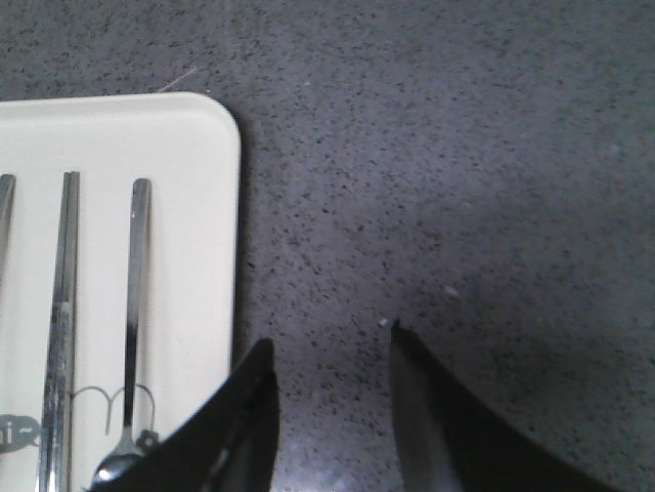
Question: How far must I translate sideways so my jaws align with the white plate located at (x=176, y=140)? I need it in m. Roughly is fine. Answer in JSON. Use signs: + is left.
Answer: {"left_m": 0.09}

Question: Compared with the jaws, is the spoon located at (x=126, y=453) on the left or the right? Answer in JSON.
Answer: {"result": "left"}

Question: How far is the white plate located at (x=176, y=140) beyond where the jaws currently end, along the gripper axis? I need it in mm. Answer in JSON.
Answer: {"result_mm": 191}

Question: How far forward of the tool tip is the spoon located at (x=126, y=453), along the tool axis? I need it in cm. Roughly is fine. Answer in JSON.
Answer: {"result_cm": 9}

